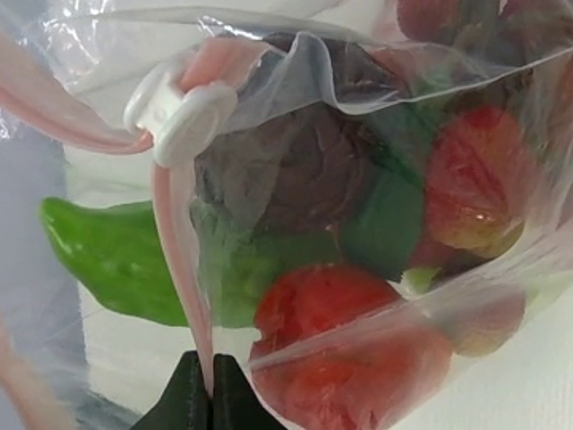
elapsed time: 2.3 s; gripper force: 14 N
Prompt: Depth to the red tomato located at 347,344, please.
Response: 194 mm.

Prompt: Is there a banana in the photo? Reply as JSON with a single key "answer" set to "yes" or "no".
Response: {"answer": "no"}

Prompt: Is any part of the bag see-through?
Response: Yes, the bag is made of clear material that you can see through.

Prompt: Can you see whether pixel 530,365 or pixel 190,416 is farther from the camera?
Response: Pixel 530,365.

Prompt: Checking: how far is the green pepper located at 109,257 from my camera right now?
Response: 200 mm.

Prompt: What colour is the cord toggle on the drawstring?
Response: The cord toggle is white.

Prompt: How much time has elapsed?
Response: The elapsed time is 2.3 s.

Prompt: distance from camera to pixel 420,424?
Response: 407 mm.

